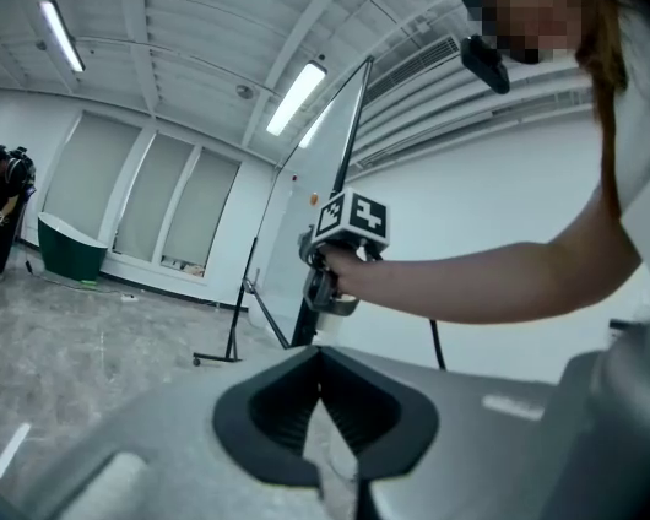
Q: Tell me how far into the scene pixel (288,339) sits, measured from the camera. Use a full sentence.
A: The depth at pixel (288,339) is 33 centimeters.
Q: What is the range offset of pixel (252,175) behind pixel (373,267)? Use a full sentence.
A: Measured from the camera, pixel (252,175) sits behind pixel (373,267) by 255 centimeters.
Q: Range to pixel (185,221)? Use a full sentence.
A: The distance between the camera and pixel (185,221) comes out to 233 centimeters.
